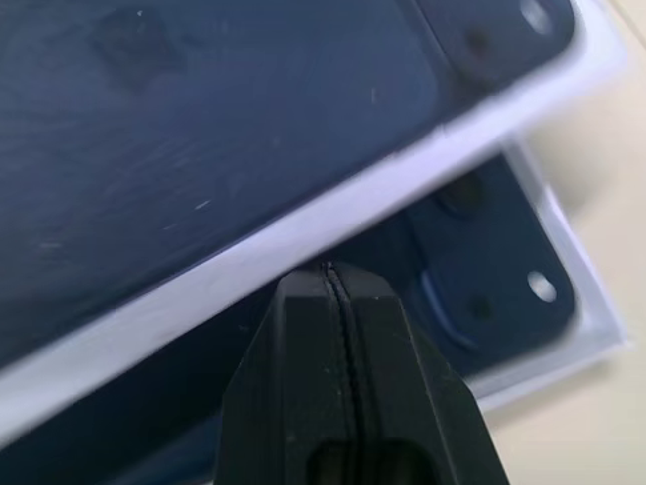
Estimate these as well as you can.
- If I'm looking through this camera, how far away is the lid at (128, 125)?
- 10 cm
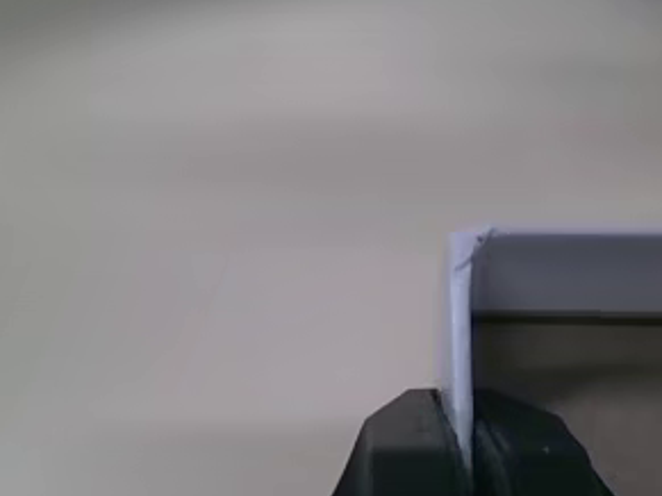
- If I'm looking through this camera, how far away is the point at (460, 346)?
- 9 cm
